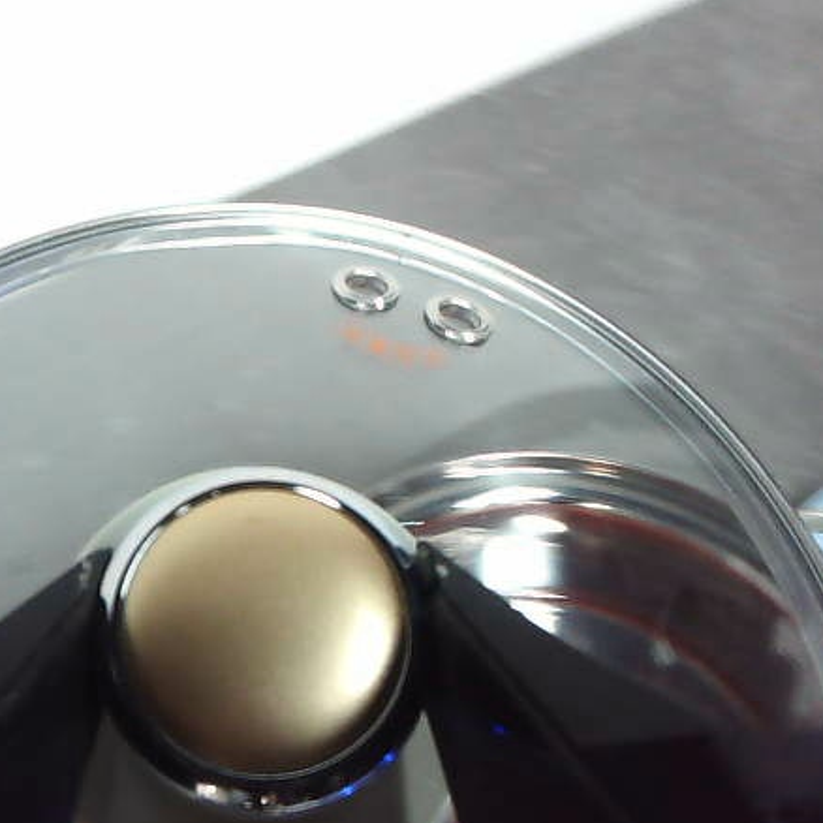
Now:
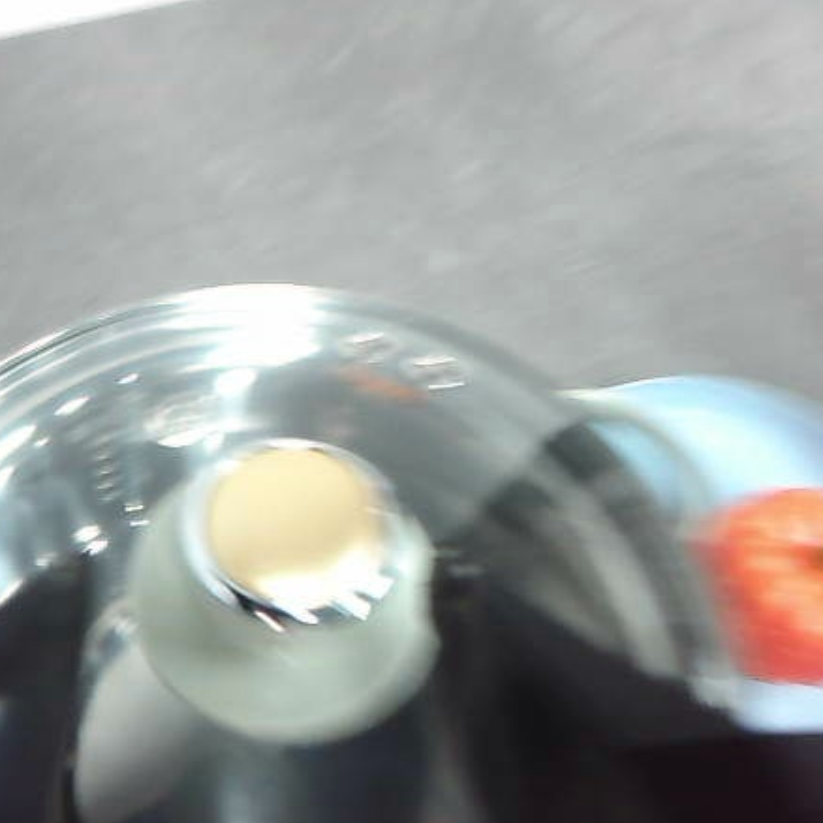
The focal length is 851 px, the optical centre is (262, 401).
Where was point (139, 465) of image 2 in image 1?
hidden
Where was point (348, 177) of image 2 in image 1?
[568, 286]
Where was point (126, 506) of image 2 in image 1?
hidden
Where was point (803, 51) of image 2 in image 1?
out of view
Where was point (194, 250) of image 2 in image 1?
hidden
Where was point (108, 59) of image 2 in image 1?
[342, 206]
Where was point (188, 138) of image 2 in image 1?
hidden
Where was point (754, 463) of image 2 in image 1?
out of view
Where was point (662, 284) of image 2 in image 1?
out of view
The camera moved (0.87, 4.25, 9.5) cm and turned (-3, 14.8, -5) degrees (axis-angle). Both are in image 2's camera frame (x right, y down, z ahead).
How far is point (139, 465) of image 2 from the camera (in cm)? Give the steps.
In image 1: hidden, so can't triangulate
Depth by eye ≈ 29.7 cm
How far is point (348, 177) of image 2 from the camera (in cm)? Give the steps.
In image 1: (568, 286)
Lens distortion: small
With the camera's turn undone = (568, 286) rotated by (3, -14.8, 5) degrees = (348, 265)
Parallax in y = 265 - 177 = 88 px
Pixels from centre = 265 - 401 = -136 px
Depth = (focal length × move down - pixels from centre × move ahead) / parallax = (851 × 4.25 - (-136) × 9.5) / 88 = (3616.75 - (-1292)) / 88 = 4908.75 / 88 = 55.8 cm
